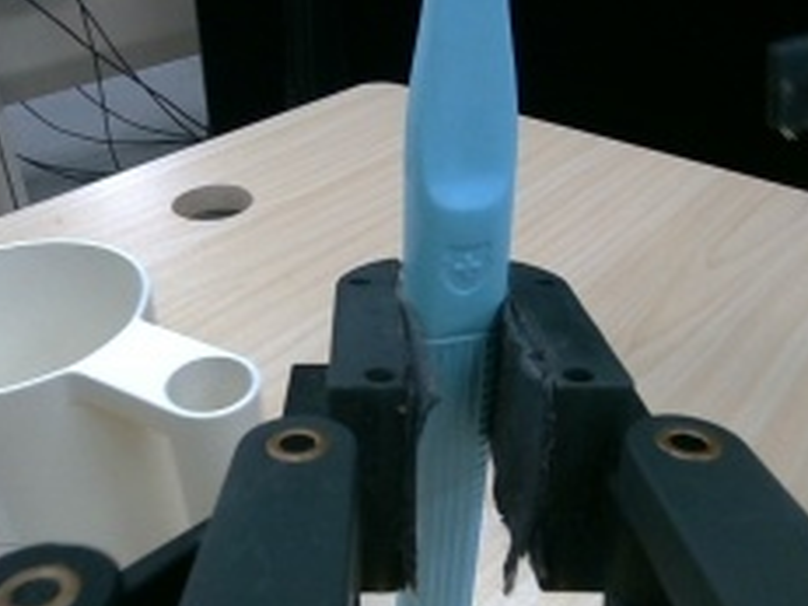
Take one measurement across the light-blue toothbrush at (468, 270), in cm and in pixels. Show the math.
Real size ≈ 1.1 cm
Edges: (404, 267), (509, 272)
Size in pixels = √((509 − 404)² + (272 − 267)²) = 105 px
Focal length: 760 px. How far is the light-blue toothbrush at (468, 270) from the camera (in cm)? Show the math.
Distance from the camera = focal length × real size / size in pixels = 760 × 1.1 / 105 = 8.0 cm
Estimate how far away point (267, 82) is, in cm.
152.8
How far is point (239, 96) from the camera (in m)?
1.519
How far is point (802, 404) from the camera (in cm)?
30.9
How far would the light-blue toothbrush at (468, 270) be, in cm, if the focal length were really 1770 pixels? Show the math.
Distance from the camera = focal length × real size / size in pixels = 1770 × 1.1 / 105 = 18.5 cm
